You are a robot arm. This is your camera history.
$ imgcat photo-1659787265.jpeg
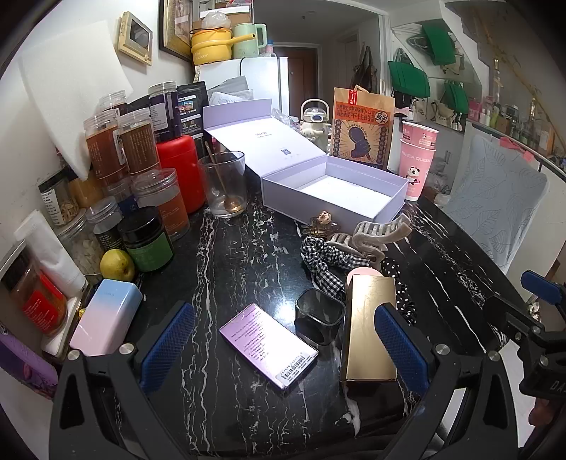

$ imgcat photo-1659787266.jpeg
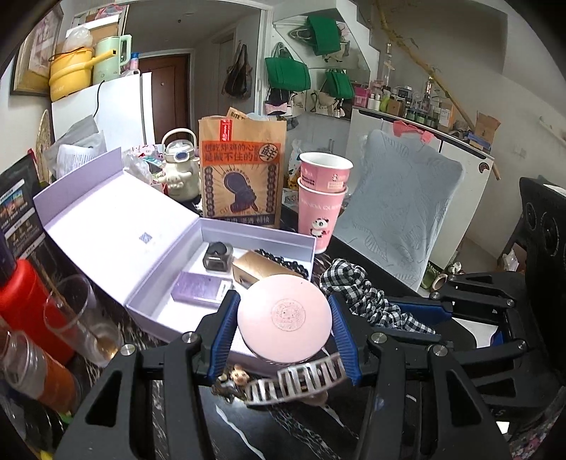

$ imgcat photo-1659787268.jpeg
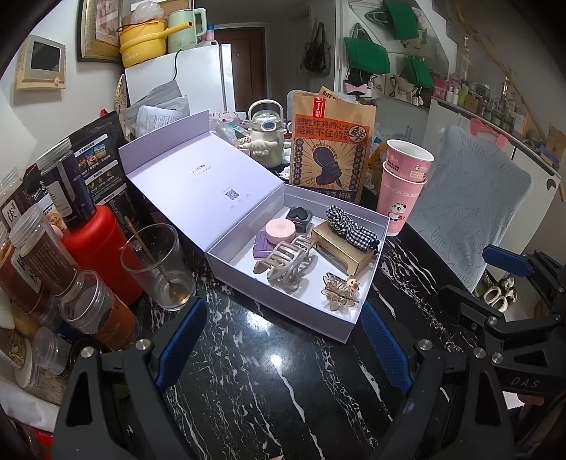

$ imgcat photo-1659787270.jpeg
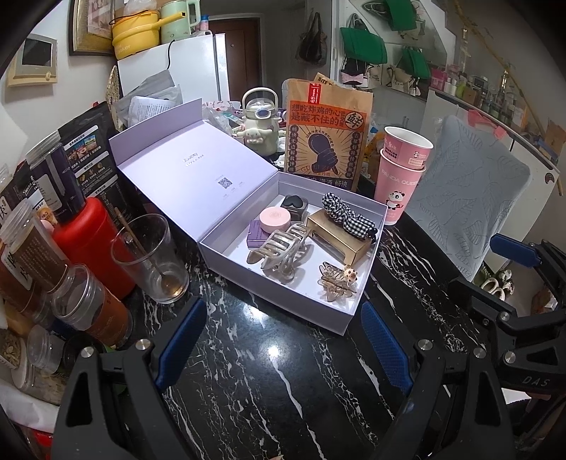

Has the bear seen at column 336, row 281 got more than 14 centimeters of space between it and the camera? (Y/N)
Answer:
Y
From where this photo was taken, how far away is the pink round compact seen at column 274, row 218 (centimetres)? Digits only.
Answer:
34.2
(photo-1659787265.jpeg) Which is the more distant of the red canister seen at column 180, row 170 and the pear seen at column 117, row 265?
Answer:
red canister
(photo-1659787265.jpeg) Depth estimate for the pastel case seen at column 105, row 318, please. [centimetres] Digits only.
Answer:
17.8
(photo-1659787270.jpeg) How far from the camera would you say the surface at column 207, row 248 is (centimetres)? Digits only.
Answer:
27.8
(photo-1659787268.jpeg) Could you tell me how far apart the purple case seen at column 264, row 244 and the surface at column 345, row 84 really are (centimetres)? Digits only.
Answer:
188.6
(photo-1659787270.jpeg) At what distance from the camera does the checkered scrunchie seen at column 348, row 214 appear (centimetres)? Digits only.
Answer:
31.4
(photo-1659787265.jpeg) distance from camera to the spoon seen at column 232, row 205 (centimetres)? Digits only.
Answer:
37.9
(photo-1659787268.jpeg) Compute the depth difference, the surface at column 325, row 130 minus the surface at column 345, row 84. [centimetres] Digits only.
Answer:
-115.5
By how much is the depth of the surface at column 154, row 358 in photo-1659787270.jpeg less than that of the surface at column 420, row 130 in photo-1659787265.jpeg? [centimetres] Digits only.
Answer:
27.2
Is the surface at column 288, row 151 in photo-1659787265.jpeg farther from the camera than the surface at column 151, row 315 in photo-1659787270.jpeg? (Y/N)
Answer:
Y
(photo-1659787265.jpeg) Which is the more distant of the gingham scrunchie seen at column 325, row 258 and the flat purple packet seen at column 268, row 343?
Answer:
gingham scrunchie
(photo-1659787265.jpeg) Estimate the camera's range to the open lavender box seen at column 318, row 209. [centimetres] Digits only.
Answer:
33.3
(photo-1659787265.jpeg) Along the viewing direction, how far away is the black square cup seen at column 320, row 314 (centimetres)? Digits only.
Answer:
18.6
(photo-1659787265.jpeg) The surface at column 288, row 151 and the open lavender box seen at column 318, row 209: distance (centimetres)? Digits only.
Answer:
20.9
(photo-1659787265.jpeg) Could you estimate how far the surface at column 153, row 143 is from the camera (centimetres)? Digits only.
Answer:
28.3
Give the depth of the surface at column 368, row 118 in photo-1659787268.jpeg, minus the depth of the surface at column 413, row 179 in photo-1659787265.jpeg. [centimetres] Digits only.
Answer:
-8.7
